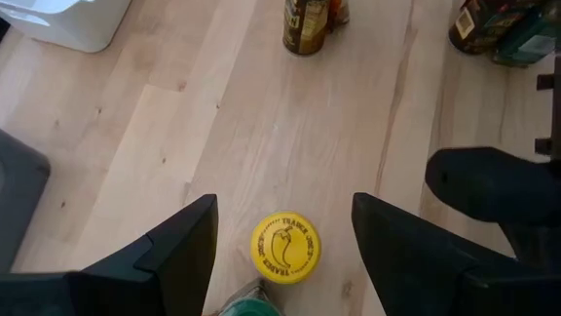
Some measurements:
**Question:** Where along the depth axis is the yellow lid at (284,238), counting from the camera?
**Answer:** It's roughly 214 mm from the lens.

**Question:** What's the minimum gripper opening that fits around the yellow lid at (284,238)?
**Answer:** About 46 mm, judging by the image.

**Question:** What's the distance between the green lid at (250,313) and the yellow lid at (284,238)?
**Answer:** roughly 52 mm

**Question:** How far is the green lid at (250,313) from where the picture was taken?
**Answer:** Estimated at 202 mm.

